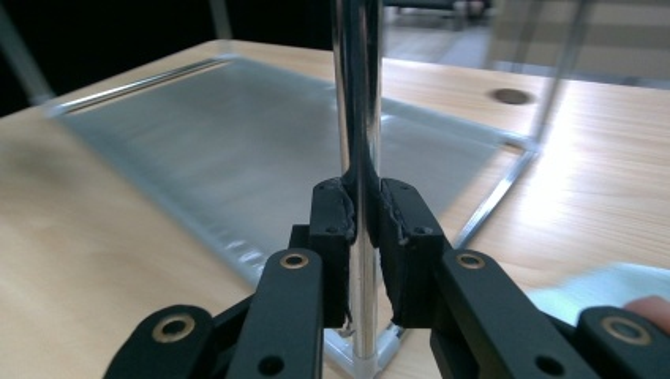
At what distance from the camera does pixel (528, 56) appear? Answer in mm. No need to be exact. Number only.
Answer: 1364
Compare the depth of pixel (564, 163) and pixel (607, 18); which is closer to the camera?
Answer: pixel (564, 163)
Depth difference? pixel (367, 86) vs. pixel (594, 354). Answer in mm. No need to be exact. Number only.
Answer: 24
How far into the scene is pixel (362, 215), counting from the camera? Answer in mm. No need to be exact. Number only.
Answer: 92
distance from pixel (528, 56) to pixel (367, 86)? Answer in mm. No need to be exact. Number only.
Answer: 1584
what depth is pixel (417, 315) at
Answer in mm. No need to be exact. Number only.
Answer: 80
